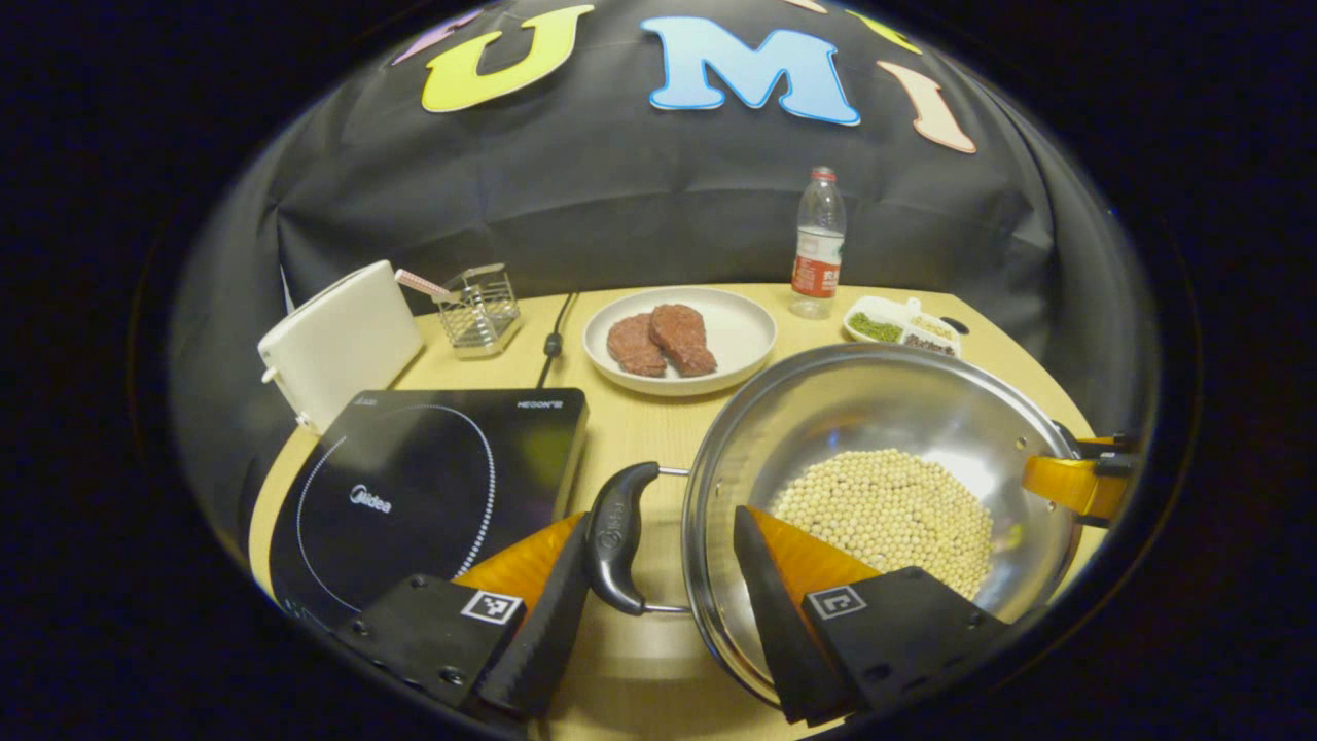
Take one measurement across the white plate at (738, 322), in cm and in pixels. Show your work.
True span ≈ 21.0 cm
Edge pixels: (583, 341), (774, 341)
Span in the image = 774 - 583 = 191 px
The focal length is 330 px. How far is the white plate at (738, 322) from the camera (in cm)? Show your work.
Distance = focal length * true span / span in the image = 330 * 21.0 / 191 = 36.3 cm
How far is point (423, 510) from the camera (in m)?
0.146
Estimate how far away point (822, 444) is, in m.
0.215
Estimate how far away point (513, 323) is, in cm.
43.2
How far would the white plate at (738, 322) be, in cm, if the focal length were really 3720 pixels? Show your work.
Distance = focal length * true span / span in the image = 3720 * 21.0 / 191 = 409.0 cm
